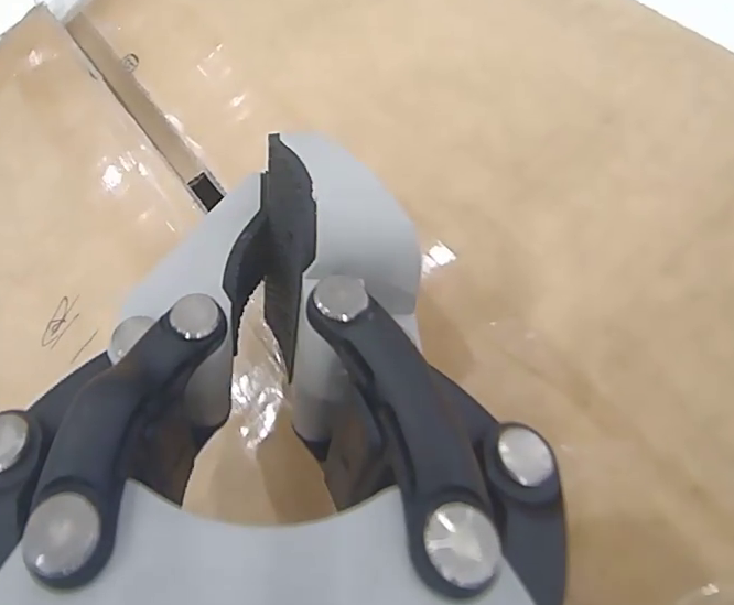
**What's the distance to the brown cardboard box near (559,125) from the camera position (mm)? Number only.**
132

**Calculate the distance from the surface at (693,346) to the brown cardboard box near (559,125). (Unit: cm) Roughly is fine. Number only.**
6

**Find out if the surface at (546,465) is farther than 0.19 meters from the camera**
Nope

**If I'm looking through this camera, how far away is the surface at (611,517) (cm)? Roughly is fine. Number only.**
11

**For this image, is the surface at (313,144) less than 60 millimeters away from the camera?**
Nope

